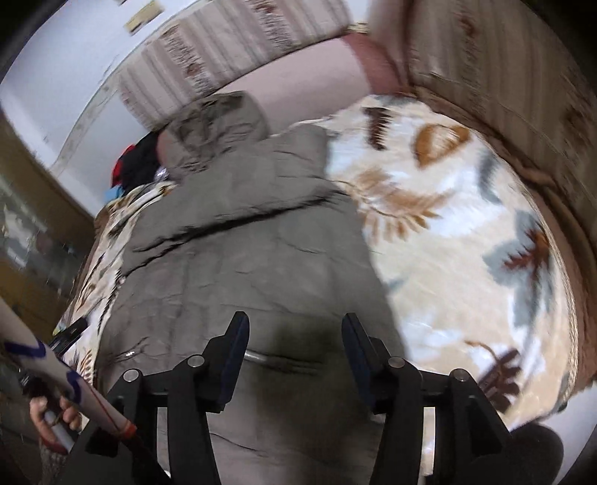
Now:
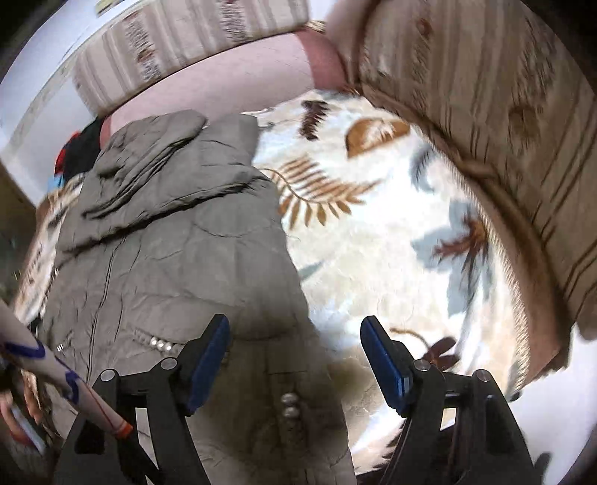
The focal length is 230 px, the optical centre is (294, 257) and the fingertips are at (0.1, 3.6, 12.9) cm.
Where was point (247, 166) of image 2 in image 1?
[323, 179]
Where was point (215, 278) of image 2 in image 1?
[307, 292]
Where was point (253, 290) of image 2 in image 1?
[346, 304]
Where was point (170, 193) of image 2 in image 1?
[246, 201]
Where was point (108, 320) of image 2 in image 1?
[189, 330]
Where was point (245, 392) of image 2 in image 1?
[340, 401]
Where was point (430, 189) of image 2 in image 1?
[497, 200]
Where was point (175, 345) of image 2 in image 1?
[270, 356]
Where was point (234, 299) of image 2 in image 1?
[328, 313]
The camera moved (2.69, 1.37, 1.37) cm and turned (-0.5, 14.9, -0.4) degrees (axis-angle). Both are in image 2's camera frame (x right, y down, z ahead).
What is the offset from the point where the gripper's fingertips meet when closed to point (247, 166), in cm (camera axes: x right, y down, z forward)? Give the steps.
In image 1: (323, 179)
Lens distortion: too large to triangulate
Depth ≈ 27.8 cm
Right of the camera ≈ -6.2 cm
Down from the camera ≈ -11.9 cm
From the fingertips = (right, down, depth) − fingertips = (-6.2, -11.9, 27.8) − (0.1, 3.6, 12.9) = (-6.3, -15.5, 14.9) cm
Between the fingers? no
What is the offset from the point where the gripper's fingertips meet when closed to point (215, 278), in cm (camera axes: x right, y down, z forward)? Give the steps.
In image 1: (307, 292)
Lens distortion: too large to triangulate
Depth ≈ 20.0 cm
Right of the camera ≈ -7.3 cm
Down from the camera ≈ 1.9 cm
From the fingertips = (right, down, depth) − fingertips = (-7.3, 1.9, 20.0) − (0.1, 3.6, 12.9) = (-7.4, -1.7, 7.1) cm
Between the fingers? no
